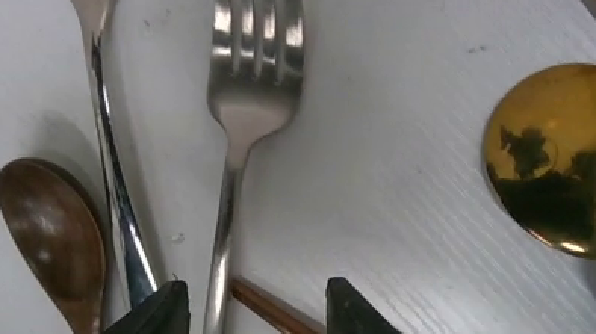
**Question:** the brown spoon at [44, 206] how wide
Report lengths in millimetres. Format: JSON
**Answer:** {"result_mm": 26}

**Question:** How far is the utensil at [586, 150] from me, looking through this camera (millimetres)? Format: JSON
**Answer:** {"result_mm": 135}

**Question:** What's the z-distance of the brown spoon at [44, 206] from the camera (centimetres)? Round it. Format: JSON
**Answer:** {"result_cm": 18}

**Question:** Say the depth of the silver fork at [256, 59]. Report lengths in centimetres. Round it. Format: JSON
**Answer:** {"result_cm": 16}

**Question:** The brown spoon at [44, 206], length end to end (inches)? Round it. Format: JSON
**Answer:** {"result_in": 2}

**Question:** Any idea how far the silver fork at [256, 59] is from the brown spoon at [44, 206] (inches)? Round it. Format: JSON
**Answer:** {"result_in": 3}

